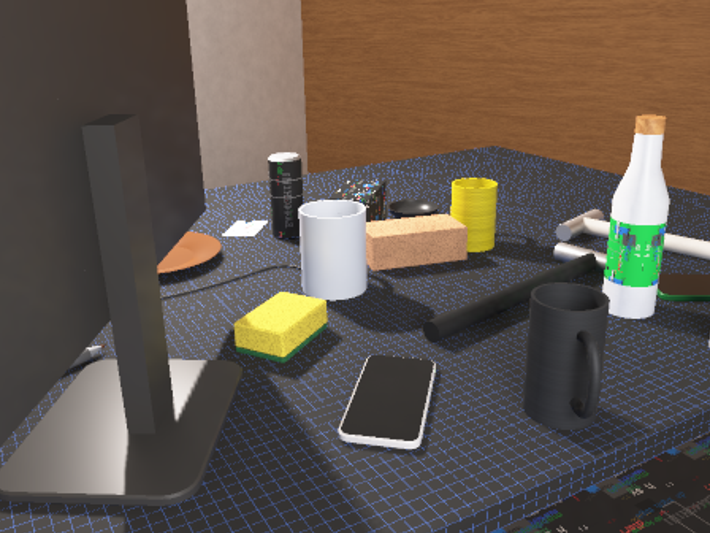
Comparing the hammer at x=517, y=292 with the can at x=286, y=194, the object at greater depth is the can.
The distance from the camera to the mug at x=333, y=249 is 0.880 m.
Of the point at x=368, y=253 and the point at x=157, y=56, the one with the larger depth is the point at x=368, y=253.
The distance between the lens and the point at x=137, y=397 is 0.599 m.
